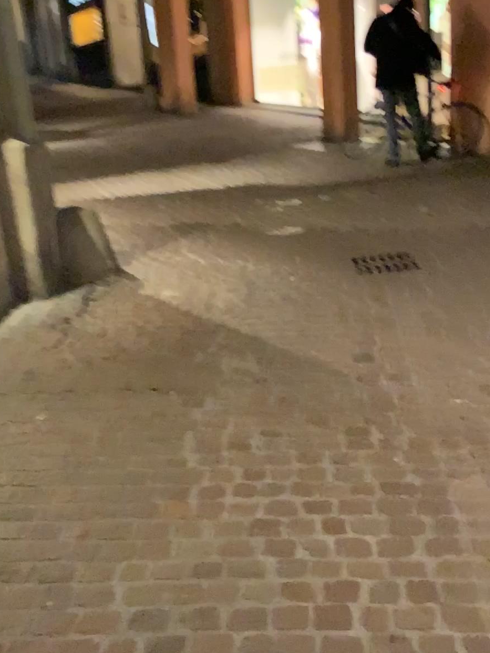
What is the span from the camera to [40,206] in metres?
5.00

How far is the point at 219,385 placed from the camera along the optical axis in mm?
3535

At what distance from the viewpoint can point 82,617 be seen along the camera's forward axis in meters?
2.12

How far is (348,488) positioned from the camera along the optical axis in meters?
2.65

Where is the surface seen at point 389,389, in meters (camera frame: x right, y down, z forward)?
(0.56, 0.24, 3.37)

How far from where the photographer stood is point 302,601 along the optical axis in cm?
213

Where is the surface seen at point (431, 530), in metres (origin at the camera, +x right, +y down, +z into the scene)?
(0.52, 0.57, 2.40)

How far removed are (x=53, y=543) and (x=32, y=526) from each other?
0.41ft

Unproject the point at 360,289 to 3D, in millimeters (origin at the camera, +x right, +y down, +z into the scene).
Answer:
(614, -193, 4679)

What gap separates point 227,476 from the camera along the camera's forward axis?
277 centimetres

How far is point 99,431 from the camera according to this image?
3177 mm

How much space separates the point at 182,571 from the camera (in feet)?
7.47

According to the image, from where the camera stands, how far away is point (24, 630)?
2.08 m
